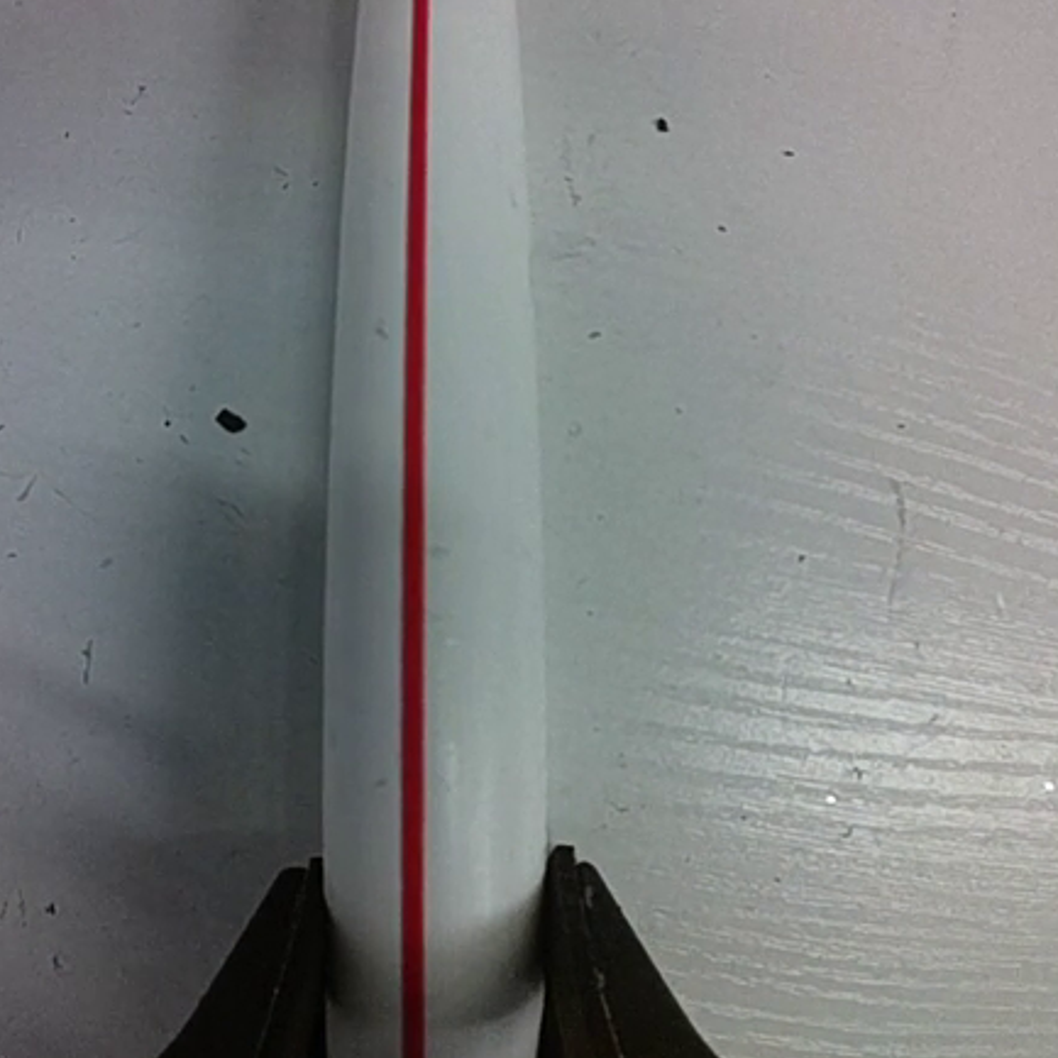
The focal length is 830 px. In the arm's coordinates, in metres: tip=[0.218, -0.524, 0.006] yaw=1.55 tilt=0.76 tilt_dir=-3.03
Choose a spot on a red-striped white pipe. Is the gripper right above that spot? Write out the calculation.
Red-striped white pipe: at (436, 758)
Going straight down, the gripper lands at: (448, 894)
Offset right in the image: about 0.001 m
Offset up in the image: about 0.018 m
Image right, in the arm's axes = (cos(yaw), sin(yaw)) = (cos(1.55), sin(1.55)) = (0.021, 1.000)
Image up, in the arm's axes = (-sin(yaw), cos(yaw)) = (-1.000, 0.021)
Move = offset right * image right + offset up * image up = 0.001 * (0.021, 1.000) + 0.018 * (-1.000, 0.021) = (-0.018, 0.001) m
New position = tip + move = (0.218, -0.524) + (-0.018, 0.001) = (0.200, -0.523) m
Distance to move = sqrt((-0.018)^2 + 0.001^2) = 0.018 m
Lined up (within 0.02 m)? 0.018 < 0.02, so yes
